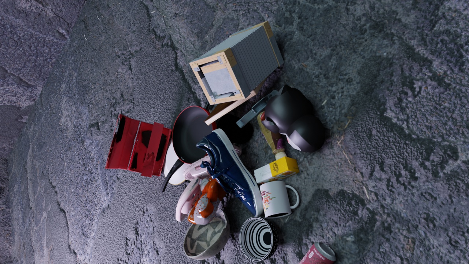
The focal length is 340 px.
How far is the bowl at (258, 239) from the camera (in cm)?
96.5
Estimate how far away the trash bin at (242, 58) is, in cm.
103.6
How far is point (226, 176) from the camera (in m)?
0.950
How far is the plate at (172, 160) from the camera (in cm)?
133.4
